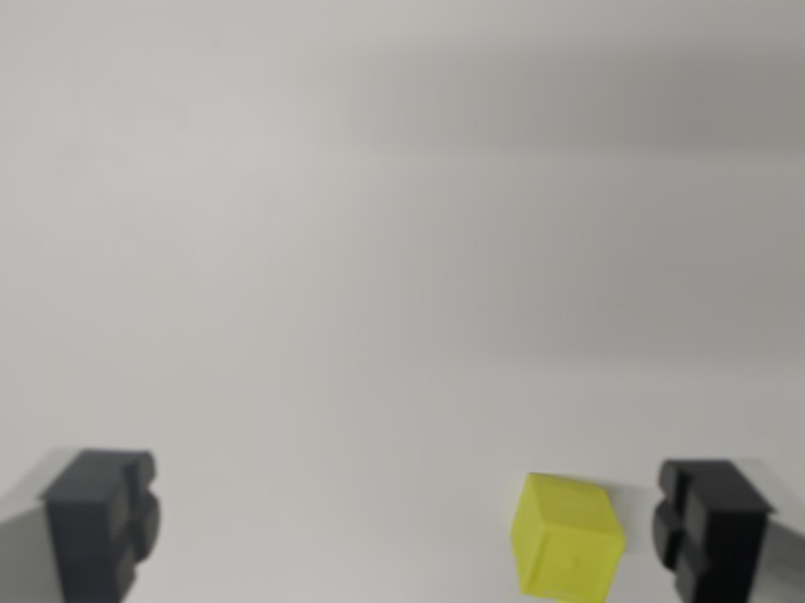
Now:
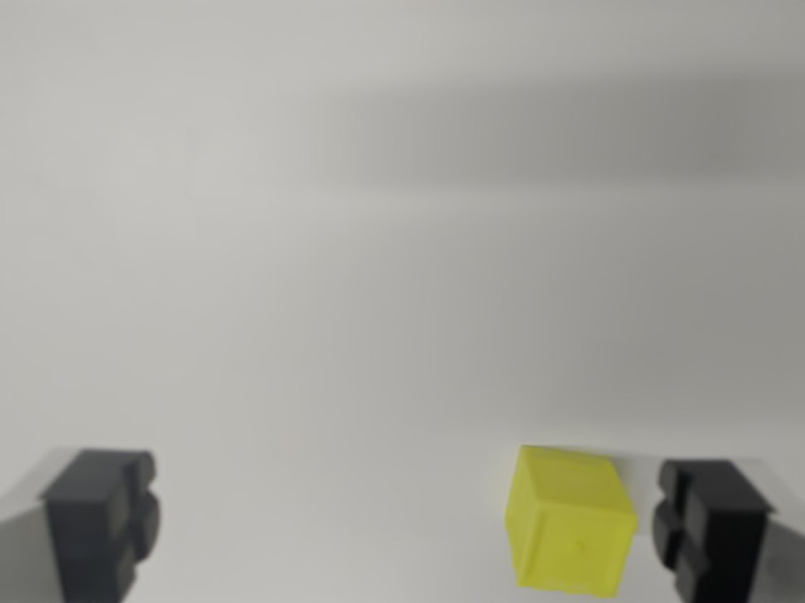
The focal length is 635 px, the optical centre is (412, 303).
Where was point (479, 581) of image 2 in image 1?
[485, 587]
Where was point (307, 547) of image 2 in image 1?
[337, 551]
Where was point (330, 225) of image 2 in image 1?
[376, 280]
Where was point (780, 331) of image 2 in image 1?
[754, 387]
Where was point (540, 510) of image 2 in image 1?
[544, 531]
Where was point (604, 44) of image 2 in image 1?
[616, 145]
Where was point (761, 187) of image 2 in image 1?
[742, 268]
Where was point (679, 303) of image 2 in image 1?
[669, 359]
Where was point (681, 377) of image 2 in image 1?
[668, 421]
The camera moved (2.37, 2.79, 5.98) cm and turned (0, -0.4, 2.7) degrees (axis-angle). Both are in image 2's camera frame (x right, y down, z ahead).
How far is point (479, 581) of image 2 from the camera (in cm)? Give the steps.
In image 1: (485, 587)
Lens distortion: small
Corrected for the turn = (485, 587) rotated by (0, 0.4, -2.7) degrees = (503, 583)
Disparity in x = 503 - 479 = 24 px
Pixels from centre = 503 - 412 = 91 px
Depth = (focal length * move right - pixels from centre * move ahead) / disparity = (635 * 2.37 - 91 * 5.98) / 24 = (1504.95 - 544.18) / 24 = 960.77 / 24 = 40.0 cm
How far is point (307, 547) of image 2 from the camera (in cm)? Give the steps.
In image 1: (337, 551)
Lens distortion: small
Corrected for the turn = (337, 551) rotated by (0, 0.4, -2.7) degrees = (353, 554)
Disparity in x = 353 - 307 = 46 px
Pixels from centre = 353 - 412 = -59 px
Depth = (focal length * move right - pixels from centre * move ahead) / disparity = (635 * 2.37 - (-59) * 5.98) / 46 = (1504.95 - (-352.82)) / 46 = 1857.77 / 46 = 40.4 cm
